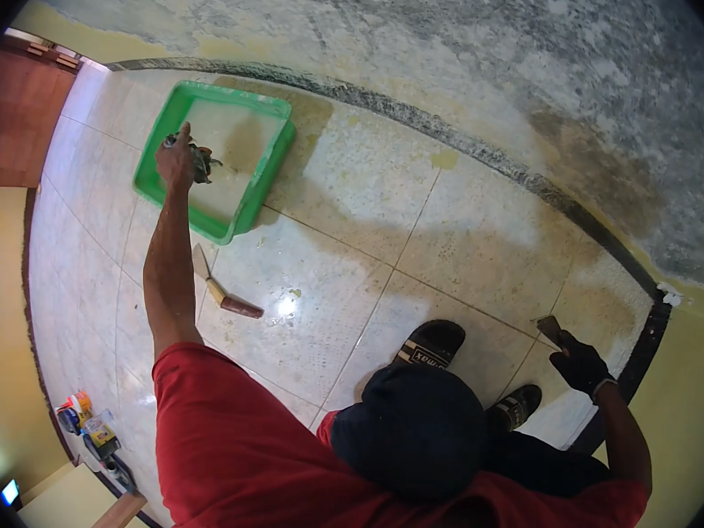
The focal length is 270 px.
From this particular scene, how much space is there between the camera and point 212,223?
51.8 cm

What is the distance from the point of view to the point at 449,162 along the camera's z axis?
529mm

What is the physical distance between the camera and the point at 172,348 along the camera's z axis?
0.714 ft

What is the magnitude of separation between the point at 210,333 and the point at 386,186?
1.882 feet

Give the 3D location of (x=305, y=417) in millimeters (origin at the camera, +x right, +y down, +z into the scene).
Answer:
(-123, 404, 633)

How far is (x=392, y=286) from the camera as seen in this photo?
0.571 m

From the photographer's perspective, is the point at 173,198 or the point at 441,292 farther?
the point at 441,292

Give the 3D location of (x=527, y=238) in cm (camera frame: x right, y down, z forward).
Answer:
(38.9, -5.6, 51.5)

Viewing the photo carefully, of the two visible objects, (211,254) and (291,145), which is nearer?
(291,145)

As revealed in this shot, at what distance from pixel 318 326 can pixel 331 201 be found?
0.905 ft

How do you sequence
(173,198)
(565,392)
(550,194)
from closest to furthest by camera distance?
(173,198), (550,194), (565,392)

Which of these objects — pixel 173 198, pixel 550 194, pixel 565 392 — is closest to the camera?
pixel 173 198

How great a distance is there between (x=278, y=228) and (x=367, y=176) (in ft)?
0.735

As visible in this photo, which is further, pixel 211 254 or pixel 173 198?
pixel 211 254

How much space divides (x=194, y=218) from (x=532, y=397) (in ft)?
2.908

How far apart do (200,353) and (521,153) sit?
556mm

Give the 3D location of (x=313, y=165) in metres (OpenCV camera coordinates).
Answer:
(-0.085, -0.213, 0.566)

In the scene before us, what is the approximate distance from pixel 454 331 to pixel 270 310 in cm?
41.2

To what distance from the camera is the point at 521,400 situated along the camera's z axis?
505 mm

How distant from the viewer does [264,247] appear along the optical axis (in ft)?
1.968

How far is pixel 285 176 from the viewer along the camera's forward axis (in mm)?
582

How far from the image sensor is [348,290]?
584mm

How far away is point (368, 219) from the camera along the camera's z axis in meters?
0.563
